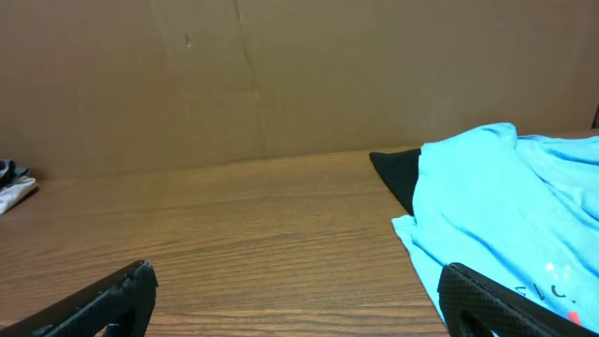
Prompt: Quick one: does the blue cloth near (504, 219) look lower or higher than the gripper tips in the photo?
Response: Higher.

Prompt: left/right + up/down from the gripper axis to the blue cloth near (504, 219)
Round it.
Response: 25 cm right; 13 cm down.

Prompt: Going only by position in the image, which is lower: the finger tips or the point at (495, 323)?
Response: The point at (495, 323).

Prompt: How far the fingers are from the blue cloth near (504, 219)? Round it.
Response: 36 cm.

